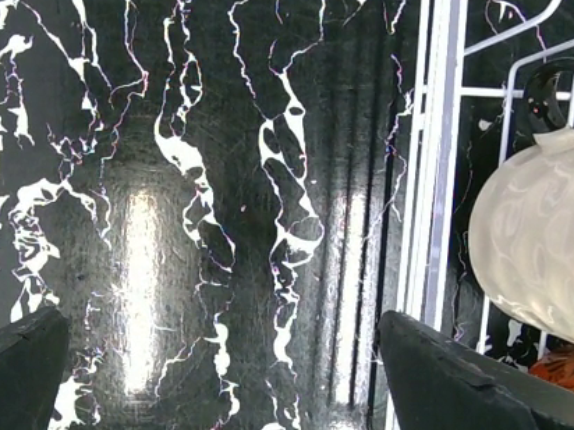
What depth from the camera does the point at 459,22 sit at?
182 millimetres

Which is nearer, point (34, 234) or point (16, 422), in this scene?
point (16, 422)

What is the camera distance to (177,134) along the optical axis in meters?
0.283

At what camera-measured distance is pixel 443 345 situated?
0.383 feet

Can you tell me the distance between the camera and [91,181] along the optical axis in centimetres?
28.1

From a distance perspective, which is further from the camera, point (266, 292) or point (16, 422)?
point (266, 292)

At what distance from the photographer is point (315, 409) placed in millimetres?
294

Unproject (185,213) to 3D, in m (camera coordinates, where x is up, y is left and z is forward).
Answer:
(0.001, 0.054, 0.285)

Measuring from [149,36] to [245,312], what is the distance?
15.3cm

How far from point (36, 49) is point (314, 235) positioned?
17.5cm

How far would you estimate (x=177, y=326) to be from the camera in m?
0.287

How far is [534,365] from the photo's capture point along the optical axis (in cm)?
27.1

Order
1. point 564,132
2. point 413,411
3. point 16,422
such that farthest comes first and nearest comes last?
1. point 564,132
2. point 413,411
3. point 16,422

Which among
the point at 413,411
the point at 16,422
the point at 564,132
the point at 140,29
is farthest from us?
the point at 140,29

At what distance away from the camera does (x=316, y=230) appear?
290mm

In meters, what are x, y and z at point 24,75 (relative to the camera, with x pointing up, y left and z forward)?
(0.073, 0.138, 0.277)

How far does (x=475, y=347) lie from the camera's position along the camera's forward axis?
0.298m

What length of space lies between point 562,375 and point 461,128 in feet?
0.418

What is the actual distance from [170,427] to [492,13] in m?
0.276

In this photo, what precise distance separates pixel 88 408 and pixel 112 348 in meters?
0.037

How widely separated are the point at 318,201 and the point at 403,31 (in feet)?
0.314

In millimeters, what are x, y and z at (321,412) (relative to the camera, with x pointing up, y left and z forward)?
(-108, -19, 294)
